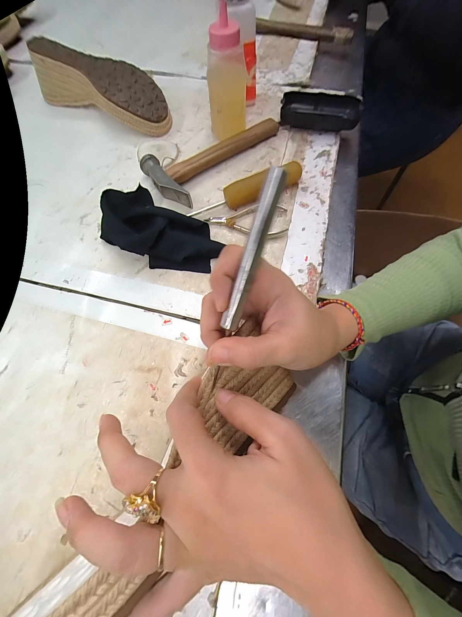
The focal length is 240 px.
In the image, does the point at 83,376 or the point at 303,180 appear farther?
the point at 303,180

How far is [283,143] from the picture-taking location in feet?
1.18

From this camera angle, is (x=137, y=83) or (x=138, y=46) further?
(x=138, y=46)

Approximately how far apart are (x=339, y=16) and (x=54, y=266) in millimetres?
756

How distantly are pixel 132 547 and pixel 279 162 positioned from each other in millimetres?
414

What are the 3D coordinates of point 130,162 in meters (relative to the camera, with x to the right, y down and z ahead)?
(-0.147, -0.213, 0.353)

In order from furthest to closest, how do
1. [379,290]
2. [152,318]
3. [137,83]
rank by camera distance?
[137,83] → [152,318] → [379,290]

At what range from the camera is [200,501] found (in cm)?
11.8

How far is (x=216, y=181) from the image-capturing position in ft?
1.10

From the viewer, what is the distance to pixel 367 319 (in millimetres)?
203

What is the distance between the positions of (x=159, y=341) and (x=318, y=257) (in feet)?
0.67

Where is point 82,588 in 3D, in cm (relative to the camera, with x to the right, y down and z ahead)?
(-6.9, 13.0, 11.2)

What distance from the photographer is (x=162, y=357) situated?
244 millimetres

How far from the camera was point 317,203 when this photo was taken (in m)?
0.31

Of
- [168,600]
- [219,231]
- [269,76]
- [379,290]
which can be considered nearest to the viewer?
[168,600]

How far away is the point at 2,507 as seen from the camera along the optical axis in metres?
0.20

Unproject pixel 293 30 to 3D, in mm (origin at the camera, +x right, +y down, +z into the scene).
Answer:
(118, -527, 459)

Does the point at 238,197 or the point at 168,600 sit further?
the point at 238,197

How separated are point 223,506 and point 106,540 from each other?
56mm

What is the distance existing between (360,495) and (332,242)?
0.35m

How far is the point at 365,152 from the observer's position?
72.6 centimetres

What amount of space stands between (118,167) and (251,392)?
36.6cm

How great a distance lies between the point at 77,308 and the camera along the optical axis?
26.8 centimetres
